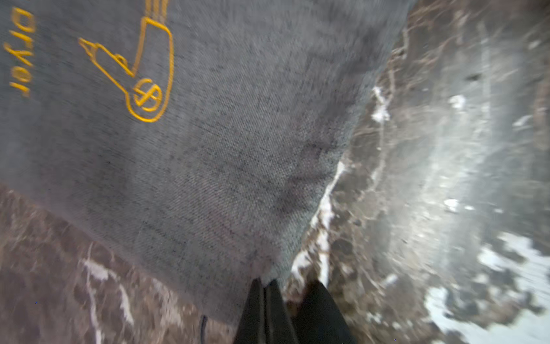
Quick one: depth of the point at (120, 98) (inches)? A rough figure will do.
5 inches
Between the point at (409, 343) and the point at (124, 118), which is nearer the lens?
the point at (124, 118)
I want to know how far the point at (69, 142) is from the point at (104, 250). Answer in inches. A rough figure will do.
3 inches
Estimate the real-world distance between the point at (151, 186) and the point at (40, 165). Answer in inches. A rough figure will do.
3 inches
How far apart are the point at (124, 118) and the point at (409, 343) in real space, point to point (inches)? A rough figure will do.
9 inches
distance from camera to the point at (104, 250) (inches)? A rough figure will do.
6 inches
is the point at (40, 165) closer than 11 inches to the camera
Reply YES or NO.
YES
